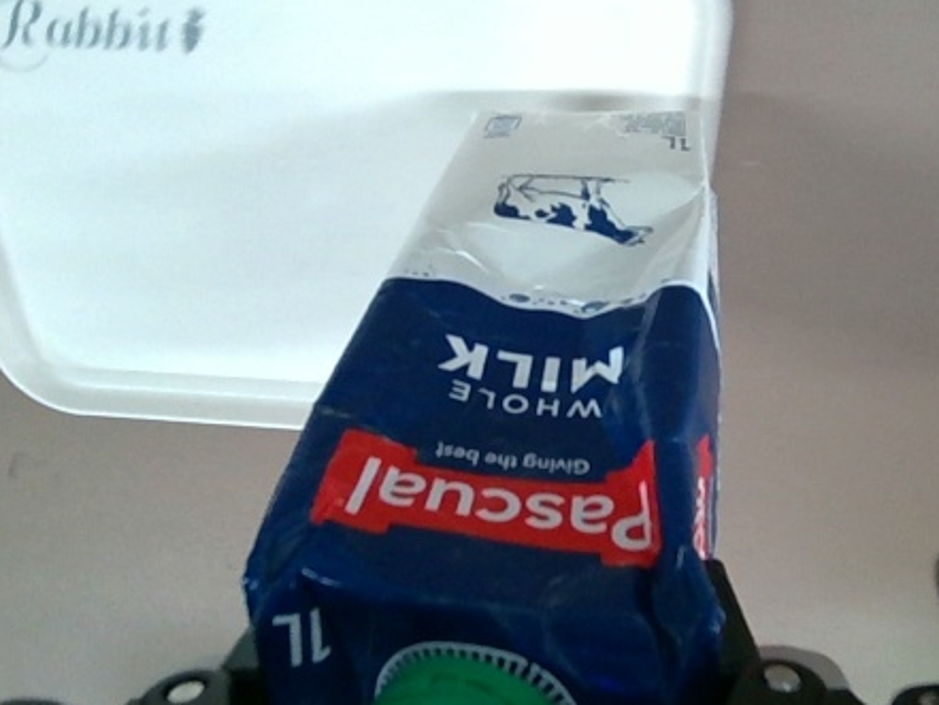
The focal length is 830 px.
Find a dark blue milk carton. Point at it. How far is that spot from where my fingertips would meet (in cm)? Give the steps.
Where the fingertips would meet: at (506, 591), depth ≈ 16.4 cm
Dark blue milk carton: at (482, 601), depth ≈ 11.4 cm
Ahead = object depth − fingertip depth = 11.4 − 16.4 = -5.0 cm
Right of the fingertips ≈ 0.0 cm
Down from the fingertips ≈ -1.7 cm
Straight-line distance = √(ahead² + right² + down²) = √((-5.0)² + 0.0² + (-1.7)²) = 5.3 cm
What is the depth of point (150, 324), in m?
0.37
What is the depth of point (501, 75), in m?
0.30
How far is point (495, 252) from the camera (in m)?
0.20
